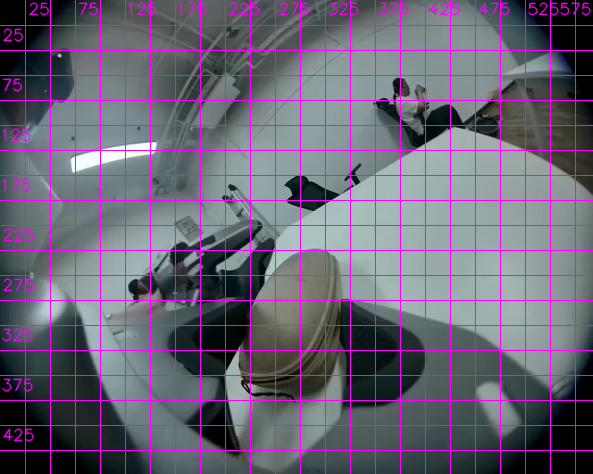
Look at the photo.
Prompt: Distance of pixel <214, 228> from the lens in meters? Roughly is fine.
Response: 3.0 m

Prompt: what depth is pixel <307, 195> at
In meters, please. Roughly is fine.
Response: 1.5 m

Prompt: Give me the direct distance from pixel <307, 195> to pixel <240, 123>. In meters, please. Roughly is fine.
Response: 2.0 m

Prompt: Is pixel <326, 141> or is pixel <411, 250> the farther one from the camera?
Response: pixel <326, 141>

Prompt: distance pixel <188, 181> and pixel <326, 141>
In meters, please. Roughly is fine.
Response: 3.2 m

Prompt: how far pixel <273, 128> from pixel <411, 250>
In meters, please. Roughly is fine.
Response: 2.6 m

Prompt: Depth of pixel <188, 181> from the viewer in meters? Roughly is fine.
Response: 2.8 m

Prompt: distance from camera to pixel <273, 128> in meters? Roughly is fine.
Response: 2.0 m

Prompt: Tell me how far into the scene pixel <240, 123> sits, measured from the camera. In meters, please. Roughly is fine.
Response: 2.0 m

